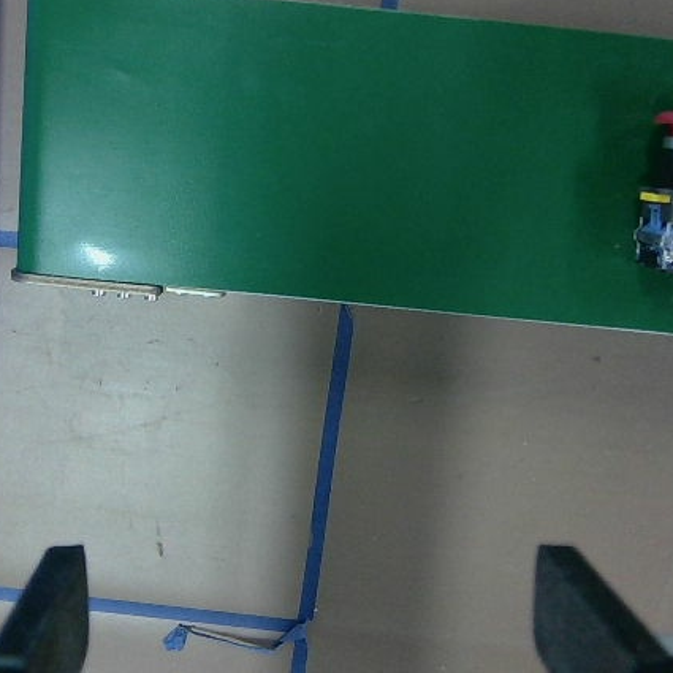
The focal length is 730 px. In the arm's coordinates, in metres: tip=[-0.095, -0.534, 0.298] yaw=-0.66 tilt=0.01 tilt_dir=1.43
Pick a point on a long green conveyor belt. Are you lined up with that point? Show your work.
Long green conveyor belt: pixel (222, 141)
Where the gripper would land: (286, 336)
Gap right in the picture ~ -0.033 m
Gap up in the picture ~ 0.114 m
Picture right, in the arm's axes = (cos(yaw), sin(yaw)) = (cos(-0.66), sin(-0.66)) = (0.790, -0.613)
Picture up, in the arm's axes = (-sin(yaw), cos(yaw)) = (0.613, 0.790)
Move = gap right * picture right + gap up * picture up = -0.033 * (0.790, -0.613) + 0.114 * (0.613, 0.790) = (0.044, 0.110) m
New position = tip + move = (-0.095, -0.534) + (0.044, 0.110) = (-0.051, -0.424) m
Length of the move = sqrt(0.044**2 + 0.110**2) = 0.118 m
Lined up (within 0.02 m)? 0.118 >= 0.02, so no
